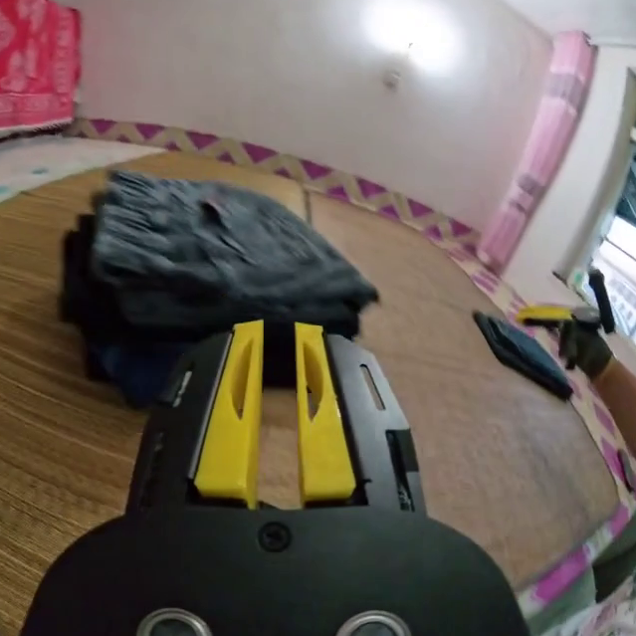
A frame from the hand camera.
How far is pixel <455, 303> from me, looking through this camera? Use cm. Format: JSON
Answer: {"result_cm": 117.2}
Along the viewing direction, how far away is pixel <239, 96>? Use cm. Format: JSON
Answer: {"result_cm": 167.6}
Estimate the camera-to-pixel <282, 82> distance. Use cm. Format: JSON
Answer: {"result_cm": 165.6}
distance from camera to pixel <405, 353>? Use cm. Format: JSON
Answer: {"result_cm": 68.4}
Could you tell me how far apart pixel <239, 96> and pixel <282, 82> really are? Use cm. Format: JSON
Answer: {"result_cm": 34.0}
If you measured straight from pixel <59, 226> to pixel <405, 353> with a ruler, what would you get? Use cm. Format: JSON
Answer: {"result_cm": 98.8}
